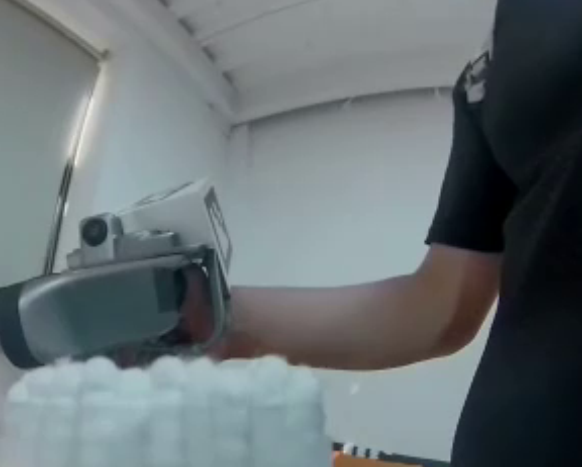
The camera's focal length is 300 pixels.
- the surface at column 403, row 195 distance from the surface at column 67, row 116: 1.87 m
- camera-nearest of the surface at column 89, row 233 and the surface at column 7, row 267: the surface at column 89, row 233
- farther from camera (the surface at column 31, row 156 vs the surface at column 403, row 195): the surface at column 403, row 195
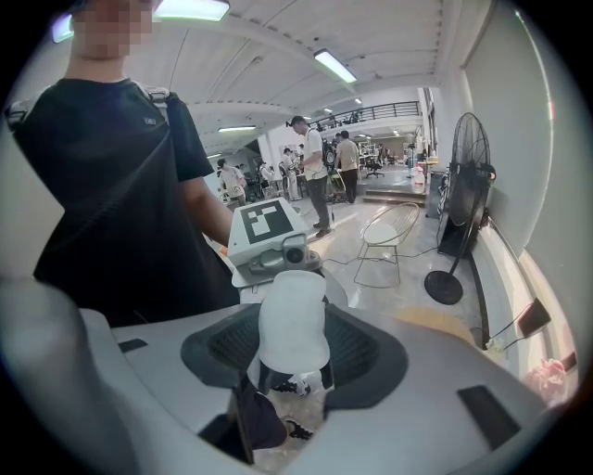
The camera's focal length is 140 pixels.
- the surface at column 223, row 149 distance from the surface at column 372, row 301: 6.48 m
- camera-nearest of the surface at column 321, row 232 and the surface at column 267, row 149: the surface at column 321, row 232
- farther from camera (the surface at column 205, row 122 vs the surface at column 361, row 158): the surface at column 361, row 158
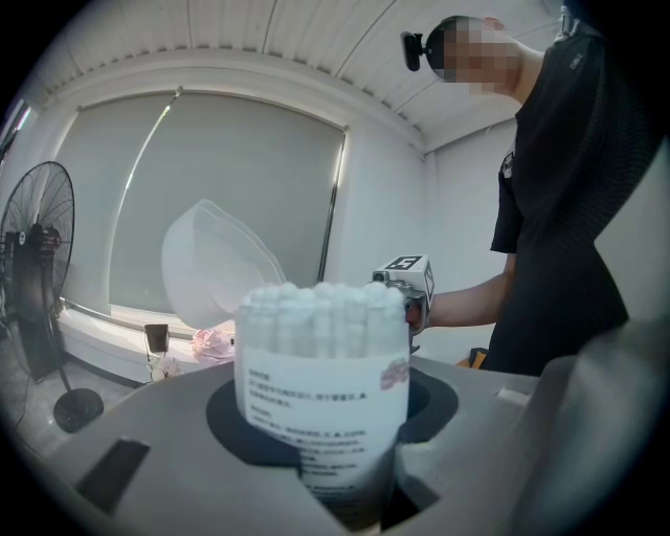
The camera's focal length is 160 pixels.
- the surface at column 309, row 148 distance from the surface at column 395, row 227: 1.11 m
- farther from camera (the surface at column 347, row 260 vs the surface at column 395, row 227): the surface at column 395, row 227
